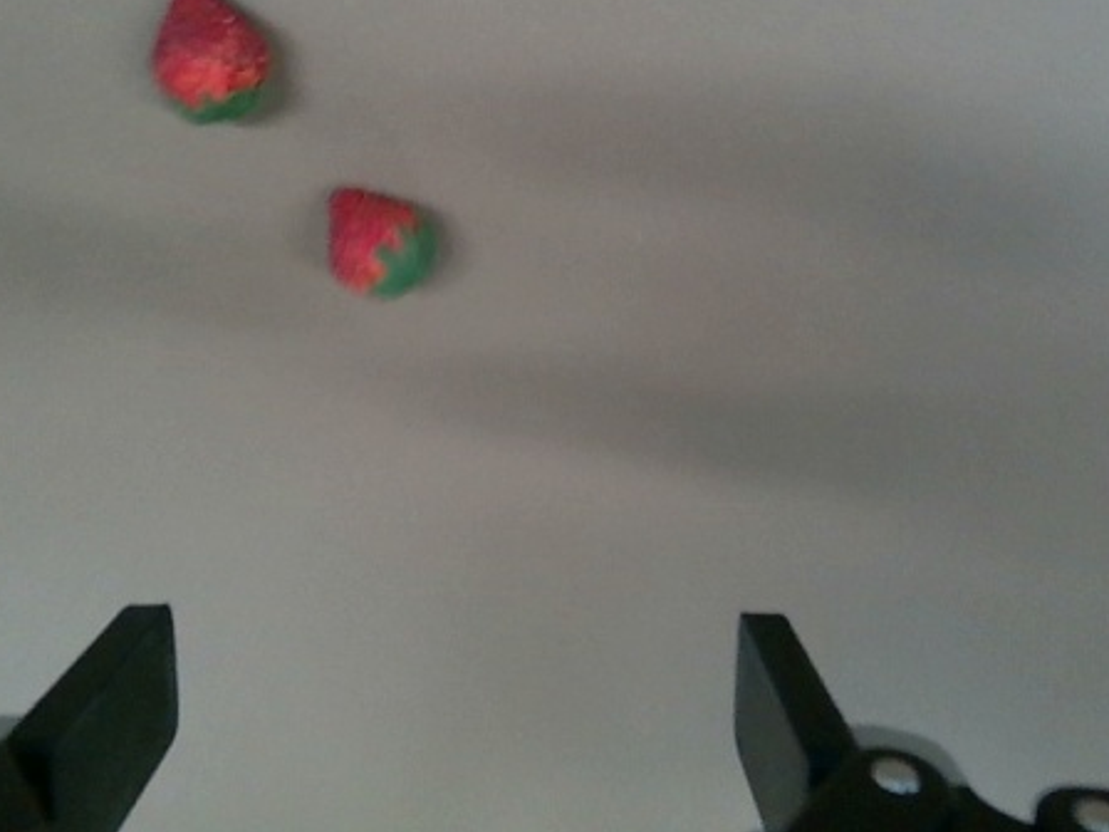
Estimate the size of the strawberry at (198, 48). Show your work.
Actual span ≈ 3.3 cm
Edge pixels: (166, 16), (253, 103)
Apparent span = √((253 − 166)² + (103 − 16)²) = 123 px
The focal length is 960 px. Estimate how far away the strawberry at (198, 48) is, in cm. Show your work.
Distance from the camera = focal length × actual span / apparent span = 960 × 3.3 / 123 = 25.8 cm
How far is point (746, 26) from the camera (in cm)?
28.4
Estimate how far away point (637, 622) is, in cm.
37.2
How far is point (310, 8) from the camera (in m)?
0.283
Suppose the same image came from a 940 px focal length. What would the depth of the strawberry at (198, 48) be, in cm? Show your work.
Distance from the camera = focal length × actual span / apparent span = 940 × 3.3 / 123 = 25.2 cm
